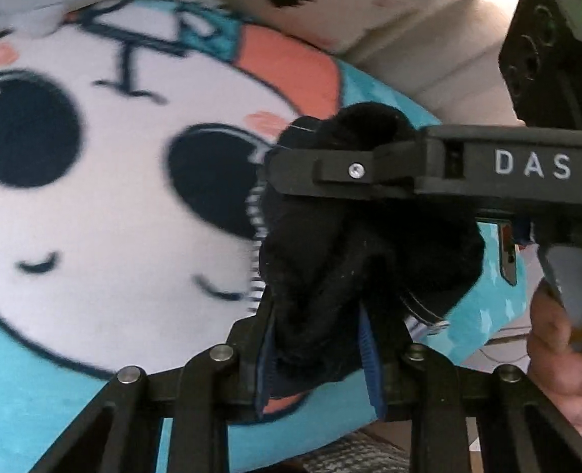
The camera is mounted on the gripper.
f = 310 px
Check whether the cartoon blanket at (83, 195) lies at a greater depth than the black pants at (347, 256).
Yes.

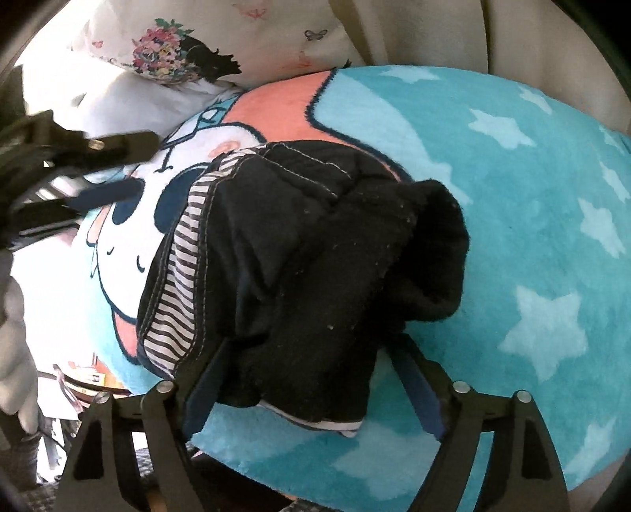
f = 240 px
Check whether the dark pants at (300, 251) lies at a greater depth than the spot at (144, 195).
No.

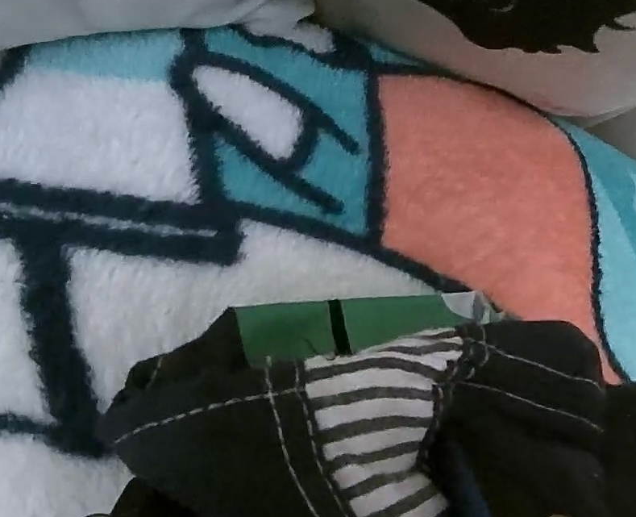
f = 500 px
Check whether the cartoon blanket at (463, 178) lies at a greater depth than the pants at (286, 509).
Yes.

